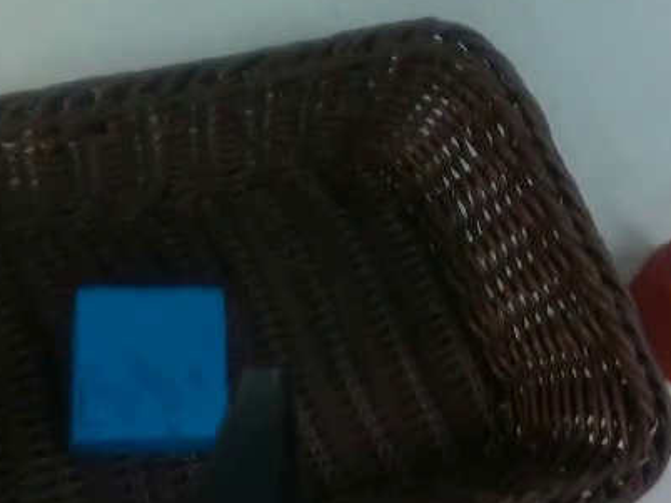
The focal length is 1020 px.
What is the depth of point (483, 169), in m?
0.412
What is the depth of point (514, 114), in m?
0.401
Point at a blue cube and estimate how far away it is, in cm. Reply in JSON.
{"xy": [151, 345], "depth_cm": 33.4}
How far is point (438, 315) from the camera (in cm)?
41.6
